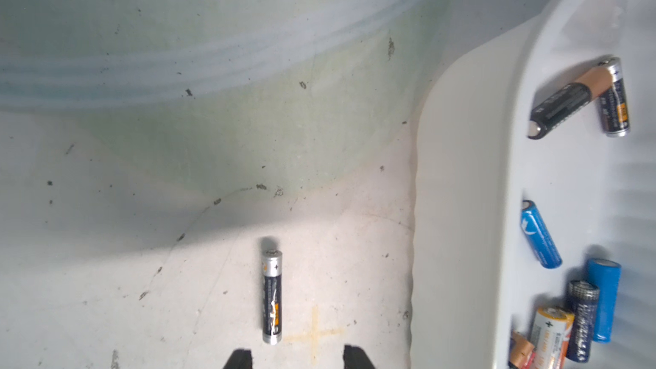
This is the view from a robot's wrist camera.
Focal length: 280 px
how far sideways is the black-and-silver battery at (x=270, y=260) from the tool tip
In centimetres, please. Use signs: + is right. Answer: -1.3
how far sideways is the slim dark-blue battery at (x=533, y=226) from the tool tip
In centimetres, please. Use signs: + is right. Answer: 13.3
how far sideways is the dark battery at (x=582, y=292) from the tool tip
In centimetres, please. Count right as positive. Answer: 17.4
How far forward until the jaws are level with the black-and-silver battery at (x=270, y=260)? In centimetres, please. Answer: 4.1
How far ahead, along the approach direction, is the slim dark-blue battery at (x=533, y=226) from the gripper fingers? In centimetres, please. Answer: 7.1
how far till the fingertips are even with the dark battery at (x=582, y=292)
In centimetres, please. Answer: 6.6
